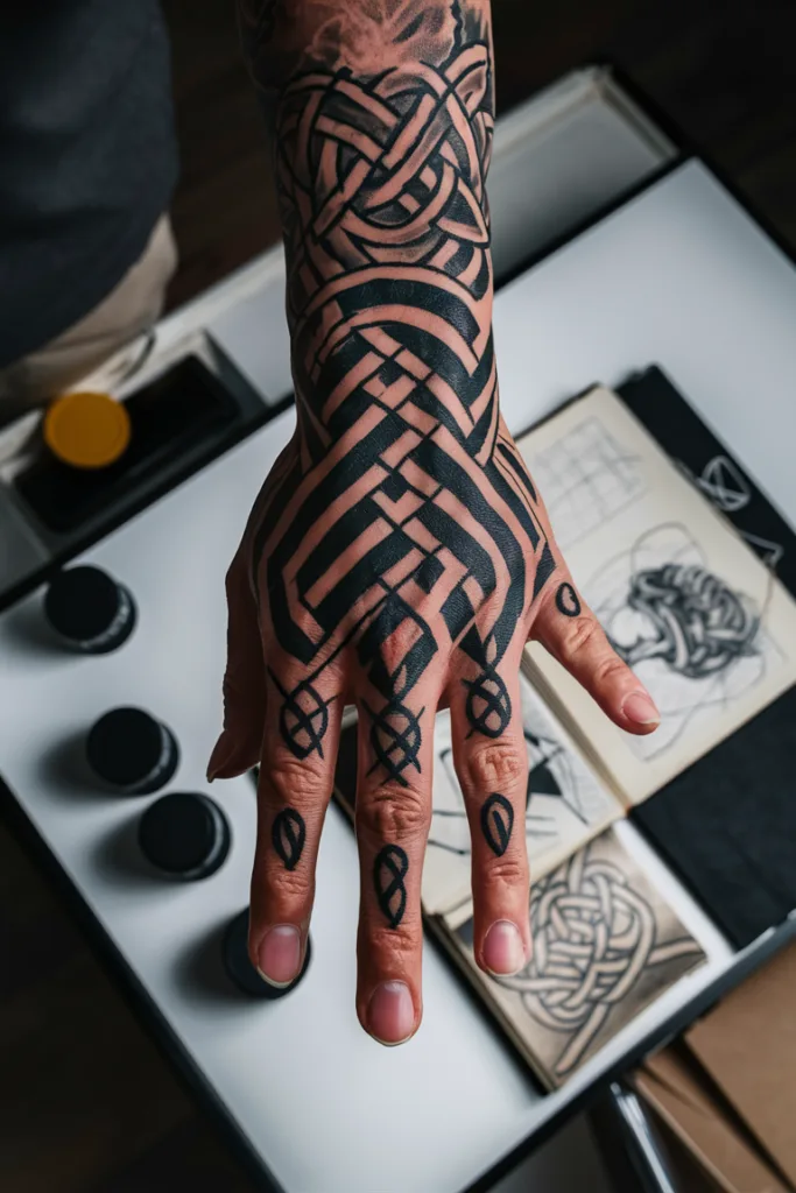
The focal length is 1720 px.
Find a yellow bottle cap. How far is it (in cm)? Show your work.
Location: (87, 430)
Opposite edges: (44, 425), (129, 435)
Span in the image = sqrt((129 - 44)^2 + (435 - 425)^2) = 86 px
Real span: about 3.5 cm
Depth = focal length * real span / span in the image = 1720 * 3.5 / 86 = 70.0 cm
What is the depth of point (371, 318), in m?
0.484
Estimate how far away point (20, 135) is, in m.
0.576
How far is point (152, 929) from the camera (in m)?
0.558
